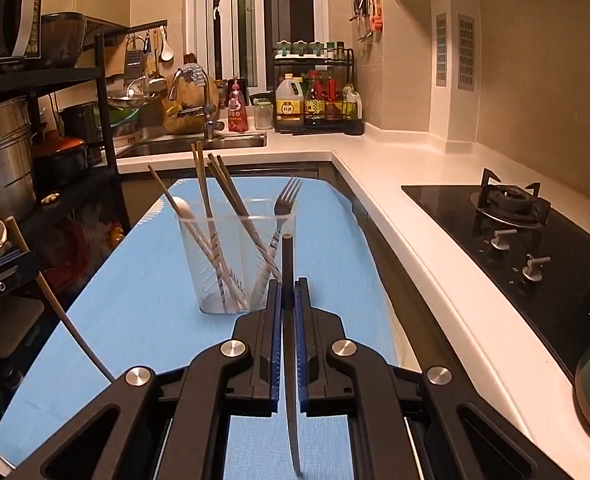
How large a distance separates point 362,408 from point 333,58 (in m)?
1.536

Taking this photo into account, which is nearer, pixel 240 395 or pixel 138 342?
pixel 240 395

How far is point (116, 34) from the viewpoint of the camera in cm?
116.2

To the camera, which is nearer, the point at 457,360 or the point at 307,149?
the point at 457,360

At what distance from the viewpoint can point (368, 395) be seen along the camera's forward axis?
0.065 metres

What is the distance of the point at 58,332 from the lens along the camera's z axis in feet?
1.160

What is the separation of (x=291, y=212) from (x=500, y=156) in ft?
2.989

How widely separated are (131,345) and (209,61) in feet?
5.174

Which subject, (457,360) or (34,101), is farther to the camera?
(34,101)

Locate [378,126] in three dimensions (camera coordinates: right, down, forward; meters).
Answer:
(0.344, -0.460, 1.160)

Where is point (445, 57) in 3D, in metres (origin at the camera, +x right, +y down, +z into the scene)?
(0.575, -0.668, 0.899)

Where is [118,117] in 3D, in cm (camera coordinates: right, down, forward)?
(-84.6, -57.1, 119.9)

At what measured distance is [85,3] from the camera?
726 mm

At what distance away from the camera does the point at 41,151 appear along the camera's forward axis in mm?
666

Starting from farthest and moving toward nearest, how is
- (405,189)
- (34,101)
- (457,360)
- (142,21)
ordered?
(142,21) → (34,101) → (405,189) → (457,360)

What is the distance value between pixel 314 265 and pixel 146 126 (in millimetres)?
1375

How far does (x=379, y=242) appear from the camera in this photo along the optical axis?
69.8 cm

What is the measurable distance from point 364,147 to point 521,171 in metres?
0.588

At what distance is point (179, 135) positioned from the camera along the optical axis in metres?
1.444

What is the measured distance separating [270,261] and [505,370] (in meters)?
0.315

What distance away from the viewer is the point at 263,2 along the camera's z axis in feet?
4.176

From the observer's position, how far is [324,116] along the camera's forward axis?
136.8 cm

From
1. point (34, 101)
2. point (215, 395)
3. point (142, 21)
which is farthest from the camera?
point (142, 21)
